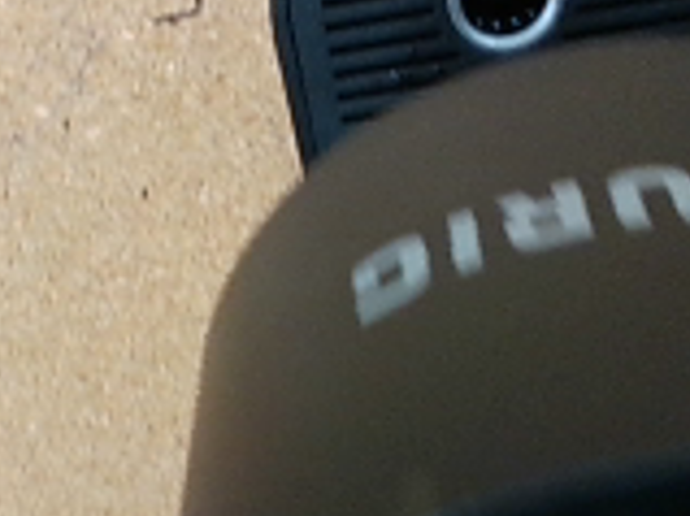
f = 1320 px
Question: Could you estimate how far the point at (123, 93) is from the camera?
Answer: Roughly 0.385 m.

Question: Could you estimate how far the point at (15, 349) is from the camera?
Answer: Roughly 0.432 m.

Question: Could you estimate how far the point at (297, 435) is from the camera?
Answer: Roughly 0.127 m.

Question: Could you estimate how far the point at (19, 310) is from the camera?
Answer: Roughly 0.424 m.

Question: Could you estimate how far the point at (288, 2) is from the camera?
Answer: Roughly 0.339 m.

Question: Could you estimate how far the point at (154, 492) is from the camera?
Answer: Roughly 0.463 m.

